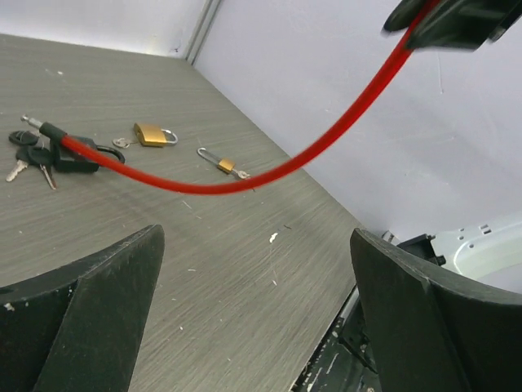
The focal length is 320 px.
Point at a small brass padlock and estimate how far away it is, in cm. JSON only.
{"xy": [151, 135], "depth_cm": 52.3}
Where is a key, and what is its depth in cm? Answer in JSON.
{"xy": [22, 159], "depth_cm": 37.5}
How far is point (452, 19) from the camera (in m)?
0.197
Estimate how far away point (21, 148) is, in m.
0.381
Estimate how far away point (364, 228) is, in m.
0.730
